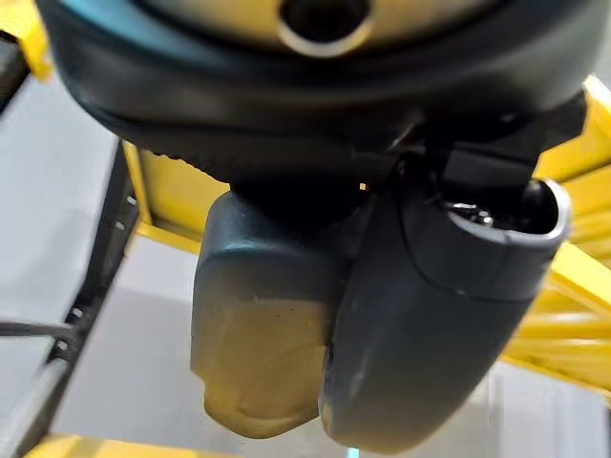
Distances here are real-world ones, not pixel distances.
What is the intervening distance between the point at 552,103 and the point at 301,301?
0.07 metres

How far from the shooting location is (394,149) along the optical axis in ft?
0.21

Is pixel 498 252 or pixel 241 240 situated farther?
pixel 241 240

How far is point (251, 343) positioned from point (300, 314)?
0.02 m

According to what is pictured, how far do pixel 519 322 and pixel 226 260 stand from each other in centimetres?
7.2

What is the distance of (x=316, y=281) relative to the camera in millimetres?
81

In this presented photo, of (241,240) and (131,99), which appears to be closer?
(131,99)

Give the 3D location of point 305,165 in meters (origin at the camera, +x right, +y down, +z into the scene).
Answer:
(-0.003, -0.017, 0.066)

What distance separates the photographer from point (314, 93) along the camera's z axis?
0.167 ft

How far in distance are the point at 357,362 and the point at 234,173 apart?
58 millimetres

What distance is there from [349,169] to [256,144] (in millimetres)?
23

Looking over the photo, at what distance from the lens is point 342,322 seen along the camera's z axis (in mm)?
80

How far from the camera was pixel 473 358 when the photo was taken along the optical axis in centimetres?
6.6

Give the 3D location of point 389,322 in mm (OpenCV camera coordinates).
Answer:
(16, 19, 67)

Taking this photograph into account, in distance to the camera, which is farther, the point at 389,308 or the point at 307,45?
the point at 389,308

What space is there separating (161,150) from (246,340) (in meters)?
0.06

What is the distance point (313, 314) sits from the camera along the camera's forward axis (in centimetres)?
8.6

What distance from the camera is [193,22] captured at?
1.75 inches

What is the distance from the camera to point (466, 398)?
7.4 centimetres

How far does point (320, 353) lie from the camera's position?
0.328 feet

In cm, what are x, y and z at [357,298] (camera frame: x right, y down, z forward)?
(1.0, 1.4, 7.3)
